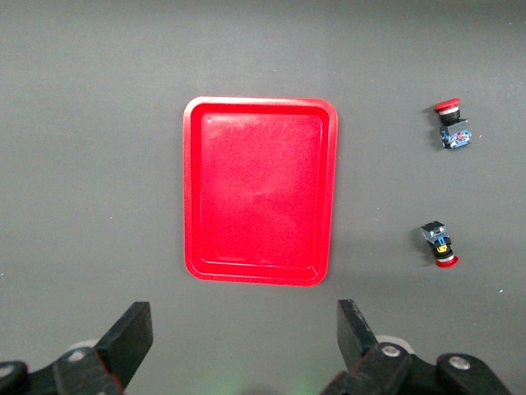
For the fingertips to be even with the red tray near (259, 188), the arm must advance 43 centimetres.
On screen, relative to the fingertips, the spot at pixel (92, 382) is lower.
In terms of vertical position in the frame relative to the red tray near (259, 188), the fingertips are further down.
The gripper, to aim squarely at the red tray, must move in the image up.
